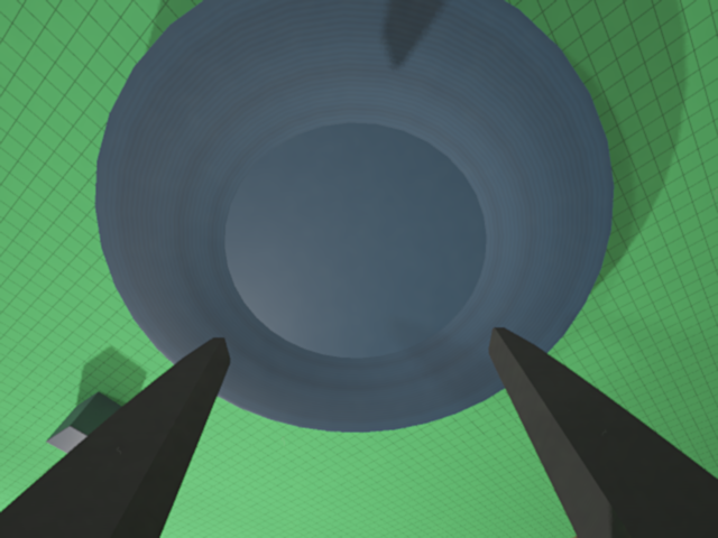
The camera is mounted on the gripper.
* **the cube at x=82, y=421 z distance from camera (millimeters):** 208
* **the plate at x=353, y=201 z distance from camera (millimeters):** 159
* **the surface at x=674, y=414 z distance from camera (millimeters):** 240
